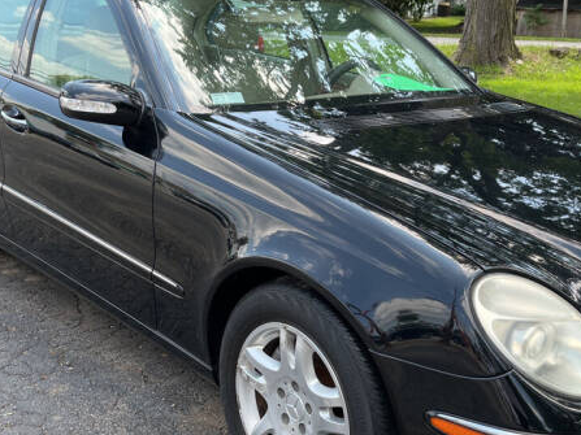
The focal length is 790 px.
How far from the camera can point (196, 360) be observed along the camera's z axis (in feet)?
8.85

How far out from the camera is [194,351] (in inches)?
106

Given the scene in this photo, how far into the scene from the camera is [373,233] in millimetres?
2087

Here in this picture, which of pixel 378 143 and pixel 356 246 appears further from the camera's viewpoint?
pixel 378 143

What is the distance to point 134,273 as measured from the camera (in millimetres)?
2867

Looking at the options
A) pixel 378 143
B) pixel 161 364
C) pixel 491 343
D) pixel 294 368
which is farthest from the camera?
pixel 161 364

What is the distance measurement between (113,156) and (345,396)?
4.34 feet

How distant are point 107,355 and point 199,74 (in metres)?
1.32

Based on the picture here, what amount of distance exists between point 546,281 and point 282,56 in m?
1.69

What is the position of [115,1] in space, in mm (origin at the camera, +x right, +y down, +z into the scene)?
(-671, -830, 3113)

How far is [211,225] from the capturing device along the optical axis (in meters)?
2.49

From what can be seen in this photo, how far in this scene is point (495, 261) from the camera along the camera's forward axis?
1.97 m

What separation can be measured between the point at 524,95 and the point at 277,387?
27.1 ft

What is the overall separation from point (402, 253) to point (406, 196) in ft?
0.94

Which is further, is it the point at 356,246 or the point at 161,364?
the point at 161,364

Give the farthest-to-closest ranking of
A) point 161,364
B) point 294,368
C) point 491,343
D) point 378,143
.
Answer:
point 161,364, point 378,143, point 294,368, point 491,343

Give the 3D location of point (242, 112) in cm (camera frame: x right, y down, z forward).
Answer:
(-17, -38, 285)

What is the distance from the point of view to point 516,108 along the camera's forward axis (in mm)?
3476

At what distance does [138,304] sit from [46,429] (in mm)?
548

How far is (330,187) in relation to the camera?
7.47 feet

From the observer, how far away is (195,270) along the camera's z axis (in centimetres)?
255

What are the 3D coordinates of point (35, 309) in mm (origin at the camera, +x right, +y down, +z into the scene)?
(-1226, 447, 3933)

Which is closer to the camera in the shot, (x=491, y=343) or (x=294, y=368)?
(x=491, y=343)
